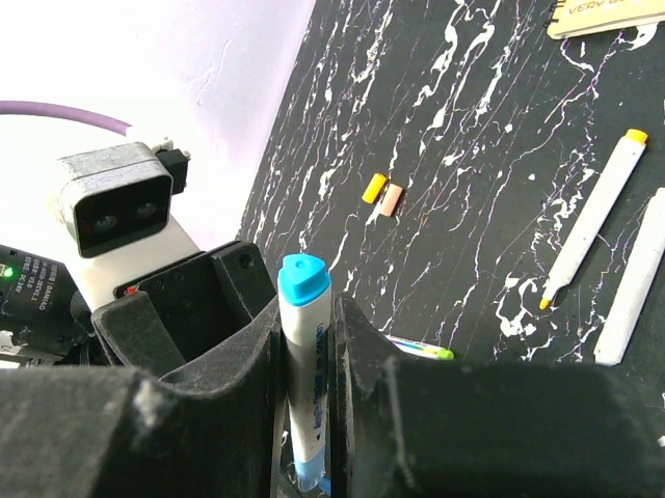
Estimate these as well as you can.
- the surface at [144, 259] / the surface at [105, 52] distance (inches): 22.5
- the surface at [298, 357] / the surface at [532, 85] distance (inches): 11.1
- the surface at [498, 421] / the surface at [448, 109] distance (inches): 14.6
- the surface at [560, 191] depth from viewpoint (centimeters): 25.9
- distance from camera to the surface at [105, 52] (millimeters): 606
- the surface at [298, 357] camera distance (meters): 0.114
